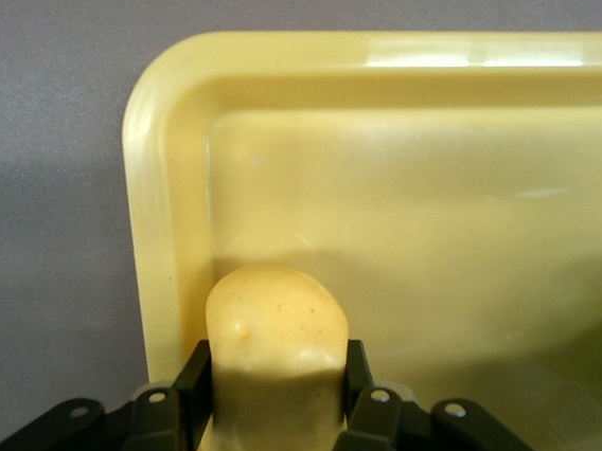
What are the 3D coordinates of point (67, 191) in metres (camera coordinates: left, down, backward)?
(0.101, -0.015, -0.178)

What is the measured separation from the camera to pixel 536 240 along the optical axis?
7.81 inches

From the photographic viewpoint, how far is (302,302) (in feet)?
0.442

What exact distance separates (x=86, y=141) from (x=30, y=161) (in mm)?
25

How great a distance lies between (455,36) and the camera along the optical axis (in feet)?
0.507

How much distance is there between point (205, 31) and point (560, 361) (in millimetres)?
236

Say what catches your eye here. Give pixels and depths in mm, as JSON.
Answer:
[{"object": "potato", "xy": [277, 330], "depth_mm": 127}]

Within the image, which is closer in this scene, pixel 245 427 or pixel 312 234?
pixel 245 427

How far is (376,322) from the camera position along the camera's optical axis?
202mm

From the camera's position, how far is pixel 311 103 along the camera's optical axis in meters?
0.176

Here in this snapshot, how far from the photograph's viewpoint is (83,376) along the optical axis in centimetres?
19.4

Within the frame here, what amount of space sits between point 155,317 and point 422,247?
0.410 feet

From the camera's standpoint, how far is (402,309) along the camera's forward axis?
201 millimetres

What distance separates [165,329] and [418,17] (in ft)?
0.563

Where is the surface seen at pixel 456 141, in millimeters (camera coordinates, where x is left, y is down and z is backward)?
(-71, -39, -187)

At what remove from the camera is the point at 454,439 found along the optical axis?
0.098 m

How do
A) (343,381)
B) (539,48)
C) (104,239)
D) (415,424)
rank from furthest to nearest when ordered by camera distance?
(104,239), (539,48), (343,381), (415,424)

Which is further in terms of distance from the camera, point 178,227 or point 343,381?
point 178,227
